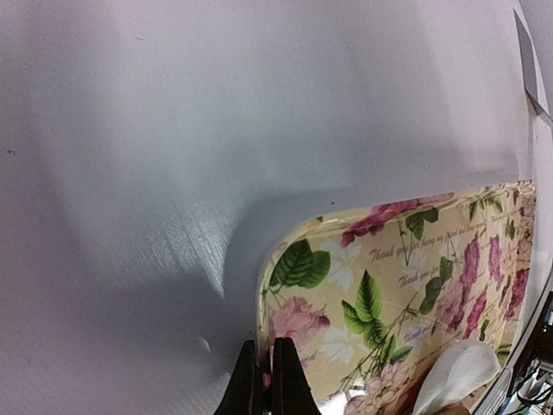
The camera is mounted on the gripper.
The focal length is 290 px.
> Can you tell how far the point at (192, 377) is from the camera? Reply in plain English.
Somewhere near 3.4 in.
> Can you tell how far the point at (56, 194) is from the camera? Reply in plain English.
Somewhere near 2.6 in.
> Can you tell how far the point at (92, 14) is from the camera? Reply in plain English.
Somewhere near 2.6 in.
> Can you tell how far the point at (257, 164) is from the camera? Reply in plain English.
Somewhere near 3.7 in.
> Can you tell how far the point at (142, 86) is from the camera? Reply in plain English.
Somewhere near 3.0 in.
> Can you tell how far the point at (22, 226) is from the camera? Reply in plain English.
Somewhere near 2.5 in.
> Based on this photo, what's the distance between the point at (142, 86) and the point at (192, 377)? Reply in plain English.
Around 3.7 in.
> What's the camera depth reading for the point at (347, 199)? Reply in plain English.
Depth: 4.4 in.
